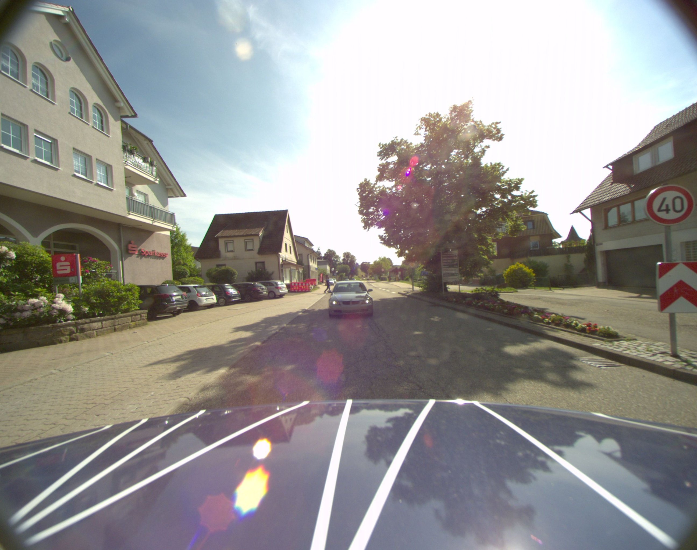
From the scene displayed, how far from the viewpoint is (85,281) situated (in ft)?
30.4

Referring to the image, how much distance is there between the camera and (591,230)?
1738 cm

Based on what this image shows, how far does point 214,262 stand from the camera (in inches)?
1109

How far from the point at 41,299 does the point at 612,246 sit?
27165 mm

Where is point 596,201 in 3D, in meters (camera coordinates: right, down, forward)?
(16.56, -5.15, 16.42)

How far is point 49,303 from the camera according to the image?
6887 mm

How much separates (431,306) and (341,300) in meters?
5.72

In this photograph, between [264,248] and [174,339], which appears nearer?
[174,339]

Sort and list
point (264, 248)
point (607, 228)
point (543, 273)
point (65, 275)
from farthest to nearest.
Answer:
point (543, 273), point (264, 248), point (607, 228), point (65, 275)

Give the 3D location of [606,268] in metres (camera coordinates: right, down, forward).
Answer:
(17.44, -0.63, 16.65)

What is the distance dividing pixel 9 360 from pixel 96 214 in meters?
9.70

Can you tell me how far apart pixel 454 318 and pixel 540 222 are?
131 feet

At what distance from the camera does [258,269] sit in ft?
92.5

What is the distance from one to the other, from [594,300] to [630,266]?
5.73 meters

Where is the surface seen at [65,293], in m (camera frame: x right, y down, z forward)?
(-9.44, 0.54, 8.12)

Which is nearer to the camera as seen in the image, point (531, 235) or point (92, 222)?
point (92, 222)

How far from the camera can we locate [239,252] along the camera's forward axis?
28.2 metres

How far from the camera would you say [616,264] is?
15.9 m

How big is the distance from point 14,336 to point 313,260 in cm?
4263

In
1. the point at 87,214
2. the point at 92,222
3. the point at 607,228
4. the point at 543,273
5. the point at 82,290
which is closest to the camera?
the point at 82,290

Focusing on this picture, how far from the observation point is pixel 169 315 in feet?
38.7

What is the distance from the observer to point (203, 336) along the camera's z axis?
7.90 m

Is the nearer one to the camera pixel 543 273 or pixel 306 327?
pixel 306 327
